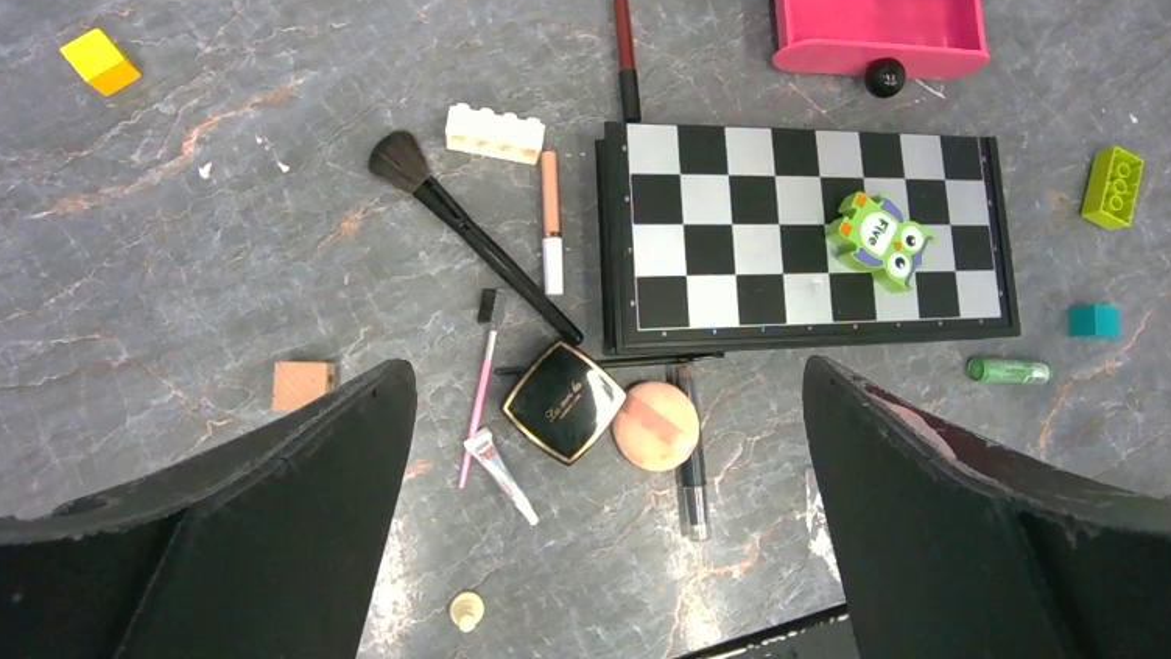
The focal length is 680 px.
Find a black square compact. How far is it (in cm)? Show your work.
Location: (564, 402)
Opposite edges: (531, 440), (597, 365)
Span in pixels = √((597 − 531)² + (440 − 365)²) = 100 px
Real span ≈ 6.5 cm
Distance from the camera = focal length × real span ÷ span in pixels = 680 × 6.5 ÷ 100 = 44.2 cm
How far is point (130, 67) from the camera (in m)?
0.421
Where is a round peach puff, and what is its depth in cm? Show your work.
Location: (656, 427)
Opposite edges: (655, 382), (655, 471)
Span in pixels = 471 − 382 = 89 px
Real span ≈ 6.0 cm
Distance from the camera = focal length × real span ÷ span in pixels = 680 × 6.0 ÷ 89 = 45.8 cm
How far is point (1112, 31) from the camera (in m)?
0.621
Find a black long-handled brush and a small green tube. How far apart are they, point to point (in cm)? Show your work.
Black long-handled brush: pixel (475, 231), depth ≈ 45.6 cm
Small green tube: pixel (1009, 370), depth ≈ 52.6 cm
Gap across the image ≈ 41.8 cm
Depth gap = 52.6 − 45.6 = 7.0 cm
Straight-line distance = √(gap across the image² + depth gap²) = √(41.8² + 7.0²) = 42.4 cm
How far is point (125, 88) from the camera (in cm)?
43.1
